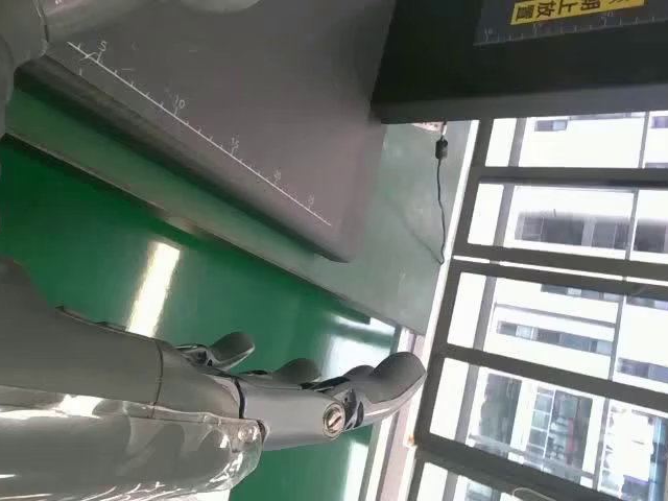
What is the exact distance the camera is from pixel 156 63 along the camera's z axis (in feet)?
0.759

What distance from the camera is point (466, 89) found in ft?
1.254

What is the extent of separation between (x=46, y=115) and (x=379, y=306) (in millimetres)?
406

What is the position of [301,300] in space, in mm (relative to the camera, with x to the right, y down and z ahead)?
(-33, 49, 446)

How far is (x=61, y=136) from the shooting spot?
221mm

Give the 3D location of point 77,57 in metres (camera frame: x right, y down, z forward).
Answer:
(-0.117, -0.088, 0.198)

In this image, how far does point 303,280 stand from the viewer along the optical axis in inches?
16.92

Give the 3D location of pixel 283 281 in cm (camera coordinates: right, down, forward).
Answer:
(-4.8, 2.9, 41.9)

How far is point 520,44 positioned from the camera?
0.370m

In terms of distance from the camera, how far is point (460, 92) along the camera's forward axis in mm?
383

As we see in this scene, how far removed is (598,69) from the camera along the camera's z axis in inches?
13.31

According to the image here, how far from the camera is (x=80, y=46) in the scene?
19.8 centimetres

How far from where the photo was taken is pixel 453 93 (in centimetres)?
38.6
